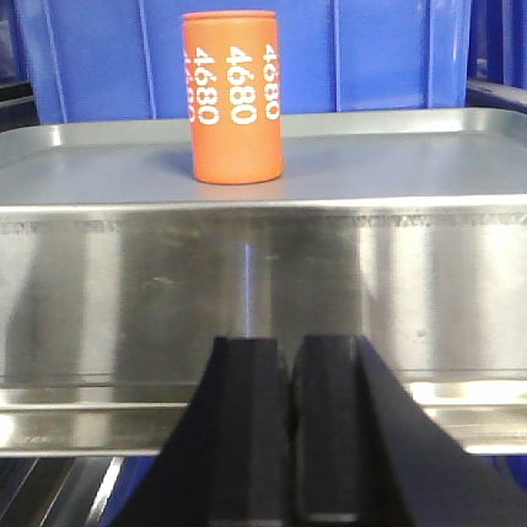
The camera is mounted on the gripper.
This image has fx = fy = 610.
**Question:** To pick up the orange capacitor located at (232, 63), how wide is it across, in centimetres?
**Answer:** My estimate is 4.4 cm.

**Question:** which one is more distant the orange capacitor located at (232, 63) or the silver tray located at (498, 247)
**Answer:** The orange capacitor is deeper.

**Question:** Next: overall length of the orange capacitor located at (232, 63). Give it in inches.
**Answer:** 3.1 in or so.

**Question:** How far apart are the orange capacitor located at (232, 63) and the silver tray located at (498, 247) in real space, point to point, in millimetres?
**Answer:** Approximately 147 mm.

